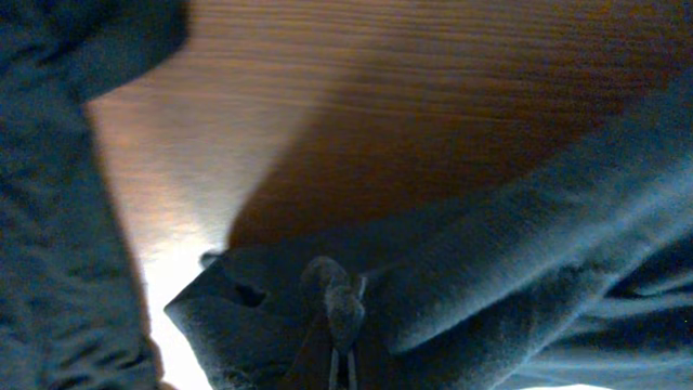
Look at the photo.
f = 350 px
From where the picture was taken, the spot at pixel 340,165 is about 21.8 cm away.
Relative to the spot at pixel 381,350, the spot at pixel 672,314 is further back by 16.0 cm.
As far as I can tell, the spot at pixel 164,263 is 25.0 cm from the camera.
The z-distance from the camera to the spot at pixel 67,361 is 27.7 cm.
As far as I can tell, the spot at pixel 592,323 is 22.9 cm from the camera.
In camera coordinates, the spot at pixel 519,154 has a depth of 20.9 cm.
From the spot at pixel 340,165 to the spot at pixel 164,263 it is 14.7 cm.
Taking depth into account, the spot at pixel 672,314 and the spot at pixel 381,350 are 26.4 cm apart.
